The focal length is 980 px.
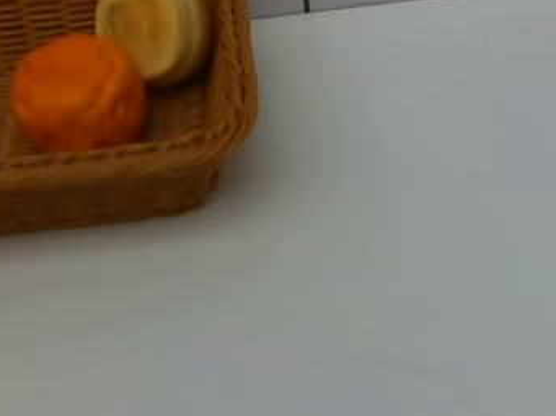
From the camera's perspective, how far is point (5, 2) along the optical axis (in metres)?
0.620

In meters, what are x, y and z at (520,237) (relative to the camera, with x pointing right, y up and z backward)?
(0.128, -0.015, -0.515)

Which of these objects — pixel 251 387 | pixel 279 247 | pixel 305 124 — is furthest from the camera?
pixel 305 124

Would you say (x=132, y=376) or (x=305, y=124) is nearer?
(x=132, y=376)

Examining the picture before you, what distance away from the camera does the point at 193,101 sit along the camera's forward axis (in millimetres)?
610

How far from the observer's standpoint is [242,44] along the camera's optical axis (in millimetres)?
556

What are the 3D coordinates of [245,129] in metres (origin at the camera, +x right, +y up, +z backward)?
(-0.016, 0.039, -0.498)

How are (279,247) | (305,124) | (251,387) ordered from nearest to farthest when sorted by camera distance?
(251,387) → (279,247) → (305,124)

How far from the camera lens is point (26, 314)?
0.506 meters

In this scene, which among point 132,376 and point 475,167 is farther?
point 475,167

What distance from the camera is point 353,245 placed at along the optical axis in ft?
1.712

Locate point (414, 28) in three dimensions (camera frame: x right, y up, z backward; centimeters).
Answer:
(9.3, 12.1, -67.3)

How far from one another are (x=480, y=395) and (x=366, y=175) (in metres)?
0.166

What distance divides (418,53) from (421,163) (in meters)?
0.113

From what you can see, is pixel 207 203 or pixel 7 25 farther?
pixel 7 25

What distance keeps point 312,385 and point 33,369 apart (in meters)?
0.137

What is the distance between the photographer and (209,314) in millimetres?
494

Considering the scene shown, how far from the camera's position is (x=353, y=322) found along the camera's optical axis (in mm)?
481

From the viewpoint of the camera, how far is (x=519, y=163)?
0.559 meters

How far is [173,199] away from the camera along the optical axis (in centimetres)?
53.3

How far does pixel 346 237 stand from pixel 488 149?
0.108 m

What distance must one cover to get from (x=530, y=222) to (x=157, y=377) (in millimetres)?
213

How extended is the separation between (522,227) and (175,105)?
225 millimetres
